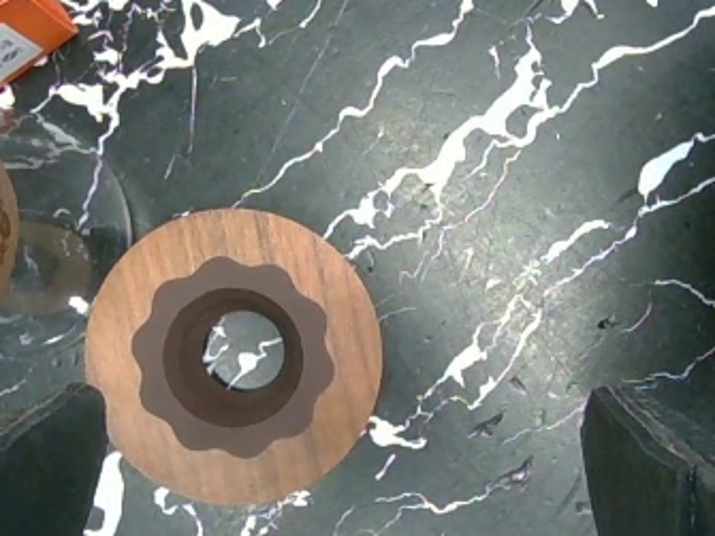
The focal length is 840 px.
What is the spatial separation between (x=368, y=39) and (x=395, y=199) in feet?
0.193

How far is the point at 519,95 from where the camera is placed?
30.7 cm

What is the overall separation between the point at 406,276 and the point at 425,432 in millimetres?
58

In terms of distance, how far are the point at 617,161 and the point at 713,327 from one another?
2.78 inches

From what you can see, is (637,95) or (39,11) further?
(637,95)

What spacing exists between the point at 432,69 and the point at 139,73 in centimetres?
10.6

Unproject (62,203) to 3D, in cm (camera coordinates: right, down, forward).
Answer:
(-10.7, -2.3, 31.2)

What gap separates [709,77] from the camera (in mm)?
304

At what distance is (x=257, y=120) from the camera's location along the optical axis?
0.310 m

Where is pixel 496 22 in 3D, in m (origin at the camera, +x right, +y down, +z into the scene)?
(0.051, -0.089, 0.307)

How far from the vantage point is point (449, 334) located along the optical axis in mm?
306

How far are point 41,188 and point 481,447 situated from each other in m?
0.187

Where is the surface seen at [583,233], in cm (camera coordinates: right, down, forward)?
(8.3, -1.2, 30.5)

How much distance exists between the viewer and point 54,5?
0.983 feet

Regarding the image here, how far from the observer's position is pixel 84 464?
0.449 ft

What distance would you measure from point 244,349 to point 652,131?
0.169 meters

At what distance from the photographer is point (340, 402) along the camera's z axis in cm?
28.0

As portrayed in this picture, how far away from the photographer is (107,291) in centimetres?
28.4

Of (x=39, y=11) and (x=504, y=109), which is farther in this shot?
(x=504, y=109)

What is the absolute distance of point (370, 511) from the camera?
306mm
